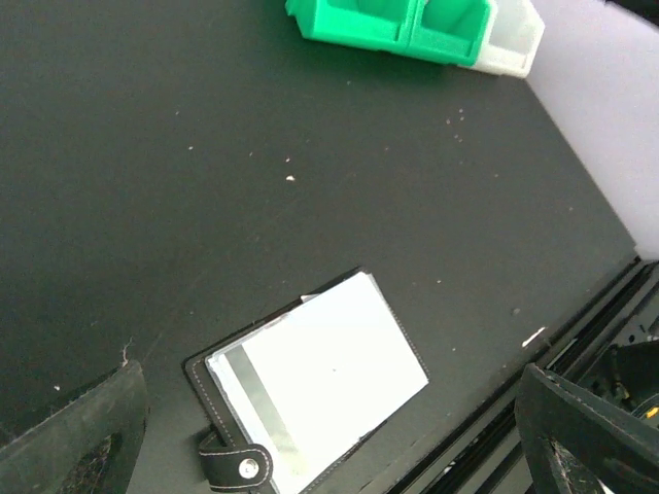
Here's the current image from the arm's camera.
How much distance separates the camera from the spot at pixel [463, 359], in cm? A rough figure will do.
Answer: 34 cm.
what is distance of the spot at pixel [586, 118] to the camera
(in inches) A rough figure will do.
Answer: 25 in.
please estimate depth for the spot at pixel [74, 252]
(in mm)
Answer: 233 mm.
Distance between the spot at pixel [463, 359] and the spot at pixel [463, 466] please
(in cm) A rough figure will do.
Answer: 8 cm.
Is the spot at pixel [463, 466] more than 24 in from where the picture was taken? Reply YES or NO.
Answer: NO.
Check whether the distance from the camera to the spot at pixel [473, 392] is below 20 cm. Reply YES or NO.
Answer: NO.
